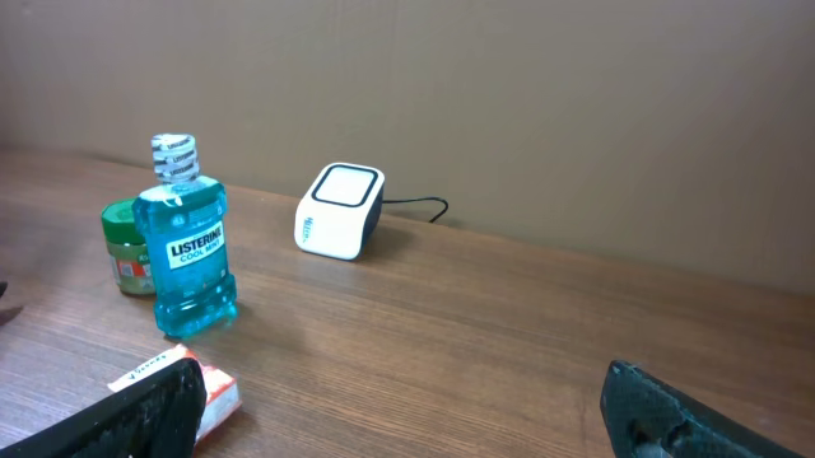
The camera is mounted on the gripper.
Question: tcp to the green-lidded jar along the approach axis, how far
I need it in metres.
Answer: 0.270

Question: I'm aiming for the bottle at (180, 209): left or right from here?
Answer: left

Question: In which direction and by how much should the end effector translate sideways to align with the green-lidded jar (metres)? Use signs: + is right.
Answer: -0.263

